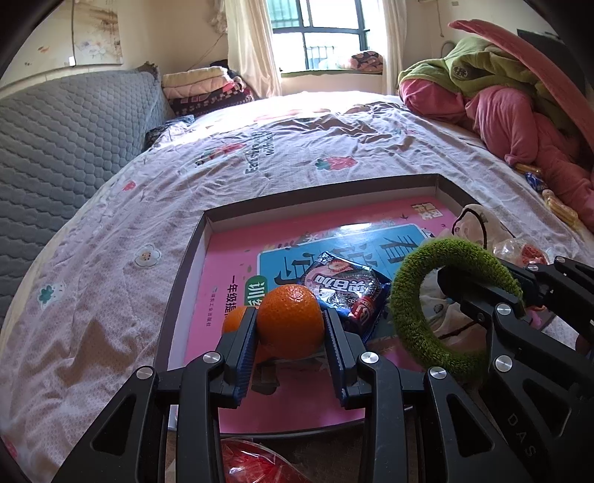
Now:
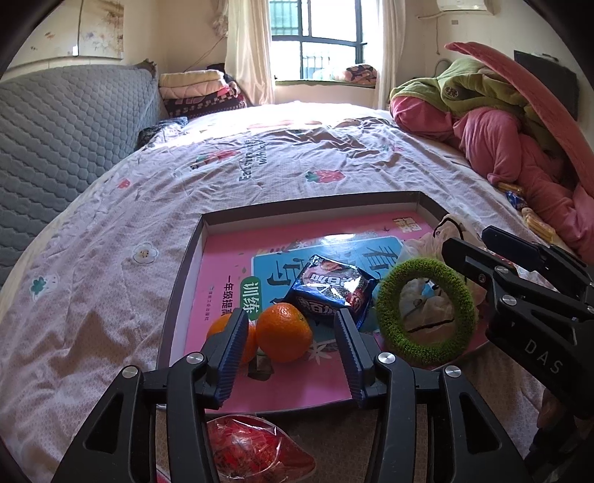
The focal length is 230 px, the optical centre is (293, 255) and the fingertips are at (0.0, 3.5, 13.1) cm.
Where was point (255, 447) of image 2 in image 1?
[249, 479]
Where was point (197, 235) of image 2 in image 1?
[199, 233]
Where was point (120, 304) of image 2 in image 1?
[122, 310]
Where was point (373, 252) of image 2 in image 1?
[392, 243]
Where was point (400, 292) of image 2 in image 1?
[420, 285]
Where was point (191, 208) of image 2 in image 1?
[196, 205]
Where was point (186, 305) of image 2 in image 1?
[187, 310]
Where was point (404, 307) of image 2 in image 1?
[425, 311]
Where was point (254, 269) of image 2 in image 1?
[260, 267]
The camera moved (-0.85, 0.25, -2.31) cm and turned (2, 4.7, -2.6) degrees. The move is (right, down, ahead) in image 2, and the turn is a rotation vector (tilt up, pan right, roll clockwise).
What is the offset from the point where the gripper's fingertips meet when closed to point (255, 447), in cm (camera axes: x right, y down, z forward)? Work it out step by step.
In image 1: (249, 479)
Lens distortion: too large to triangulate
Depth ≈ 7.4 cm
Right of the camera ≈ -1.7 cm
Down from the camera ≈ 8.5 cm
Offset = (right, down, depth) − fingertips = (-1.7, 8.5, 7.4) − (0.0, 3.5, 13.1) = (-1.7, 5.0, -5.7) cm
Would the fingertips close on that exact spot? no
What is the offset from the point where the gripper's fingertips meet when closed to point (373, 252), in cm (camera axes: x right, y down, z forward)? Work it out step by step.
In image 1: (392, 243)
Lens distortion: small
With the camera's turn undone = (392, 243) rotated by (-2, -4.7, 2.6) degrees = (371, 255)
Parallax in y = 255 − 252 = 3 px, too small to triangulate
Depth ≈ 23.3 cm
Right of the camera ≈ 8.5 cm
Down from the camera ≈ -0.2 cm
Offset = (right, down, depth) − fingertips = (8.5, -0.2, 23.3) − (0.0, 3.5, 13.1) = (8.5, -3.7, 10.2) cm
Would the fingertips close on that exact spot? no
